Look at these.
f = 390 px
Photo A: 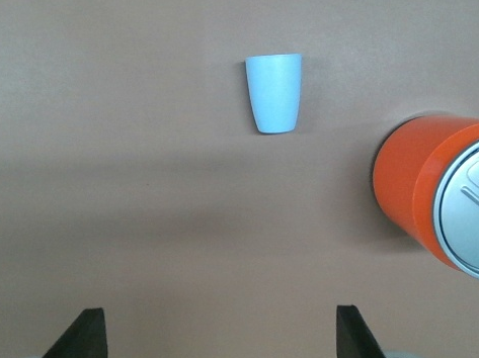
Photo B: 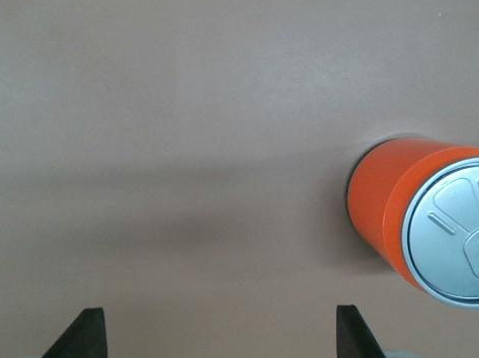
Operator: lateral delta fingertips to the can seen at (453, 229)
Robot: 0.230m right
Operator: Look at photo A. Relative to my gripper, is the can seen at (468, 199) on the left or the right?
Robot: right
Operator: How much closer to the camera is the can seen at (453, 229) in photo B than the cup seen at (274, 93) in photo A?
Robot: 0.118m
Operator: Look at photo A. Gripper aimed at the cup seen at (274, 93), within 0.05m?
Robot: no
